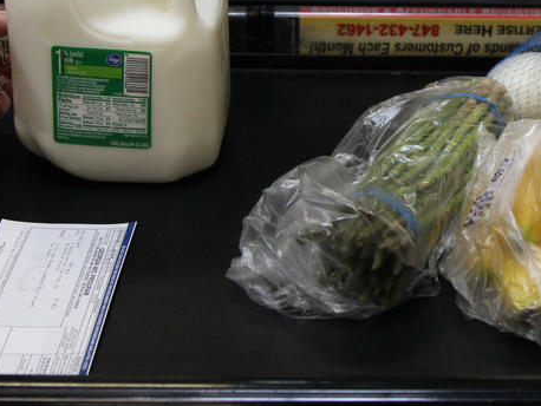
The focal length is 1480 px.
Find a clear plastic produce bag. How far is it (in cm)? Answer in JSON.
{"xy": [370, 207], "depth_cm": 97.1}
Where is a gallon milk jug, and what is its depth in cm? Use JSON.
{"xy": [118, 15], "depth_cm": 105.4}
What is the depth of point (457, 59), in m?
1.255
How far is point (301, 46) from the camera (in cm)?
125.6
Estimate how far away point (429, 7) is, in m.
1.252
